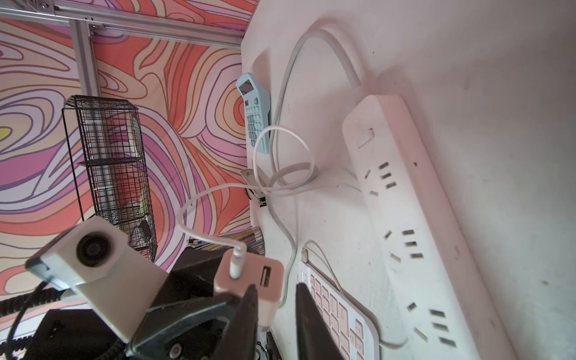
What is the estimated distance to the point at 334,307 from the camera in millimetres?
240

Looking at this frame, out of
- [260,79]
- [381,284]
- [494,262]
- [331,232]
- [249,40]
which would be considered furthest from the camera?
[249,40]

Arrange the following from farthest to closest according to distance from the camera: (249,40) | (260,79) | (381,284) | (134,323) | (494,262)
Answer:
1. (249,40)
2. (260,79)
3. (381,284)
4. (134,323)
5. (494,262)

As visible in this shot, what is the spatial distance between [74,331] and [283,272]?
191 millimetres

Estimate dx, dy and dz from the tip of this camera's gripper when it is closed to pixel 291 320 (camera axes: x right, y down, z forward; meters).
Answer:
(0.025, 0.204, 0.295)

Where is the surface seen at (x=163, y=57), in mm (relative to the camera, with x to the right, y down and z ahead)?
(-316, -315, 555)

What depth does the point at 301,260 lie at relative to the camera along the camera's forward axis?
32.1cm

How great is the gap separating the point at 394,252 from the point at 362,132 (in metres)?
0.082

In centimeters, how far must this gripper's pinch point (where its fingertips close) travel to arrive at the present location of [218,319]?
6.0

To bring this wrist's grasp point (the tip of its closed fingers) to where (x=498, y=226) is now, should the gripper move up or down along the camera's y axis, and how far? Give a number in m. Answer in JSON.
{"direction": "up", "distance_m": 0.028}

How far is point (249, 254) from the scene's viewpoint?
13.8 centimetres

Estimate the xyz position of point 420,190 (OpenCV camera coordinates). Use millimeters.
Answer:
(85, 6, 120)

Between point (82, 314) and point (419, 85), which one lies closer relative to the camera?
point (419, 85)

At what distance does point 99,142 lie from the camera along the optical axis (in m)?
0.498

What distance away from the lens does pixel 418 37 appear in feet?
0.433

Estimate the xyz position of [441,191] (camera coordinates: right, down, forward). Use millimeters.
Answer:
(101, 7, 124)

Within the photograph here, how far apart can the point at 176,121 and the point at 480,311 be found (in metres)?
0.662

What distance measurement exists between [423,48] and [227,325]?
8.64 inches

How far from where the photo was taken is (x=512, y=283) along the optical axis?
0.101 metres

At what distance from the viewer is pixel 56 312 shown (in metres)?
0.170

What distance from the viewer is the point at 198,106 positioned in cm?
60.0

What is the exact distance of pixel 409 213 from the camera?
123 millimetres

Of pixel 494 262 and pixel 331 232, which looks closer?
pixel 494 262

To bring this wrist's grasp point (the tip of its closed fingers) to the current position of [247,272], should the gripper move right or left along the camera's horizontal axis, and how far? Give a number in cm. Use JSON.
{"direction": "left", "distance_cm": 2.1}

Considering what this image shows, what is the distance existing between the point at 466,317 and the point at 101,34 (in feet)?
2.570

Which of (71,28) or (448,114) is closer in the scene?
(448,114)

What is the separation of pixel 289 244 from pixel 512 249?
295 millimetres
